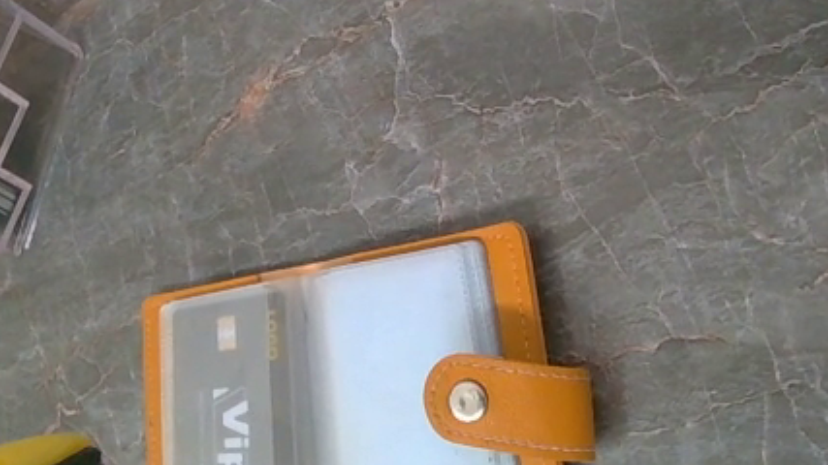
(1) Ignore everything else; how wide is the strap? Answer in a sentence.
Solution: From the image, the width of the strap is estimated at 22 mm.
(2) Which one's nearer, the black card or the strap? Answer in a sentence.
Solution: Comparing how far the black card and the strap are from the camera, the nearer is the strap.
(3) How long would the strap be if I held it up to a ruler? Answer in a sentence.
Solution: Based on the photo, the length of the strap is estimated at 42 mm.
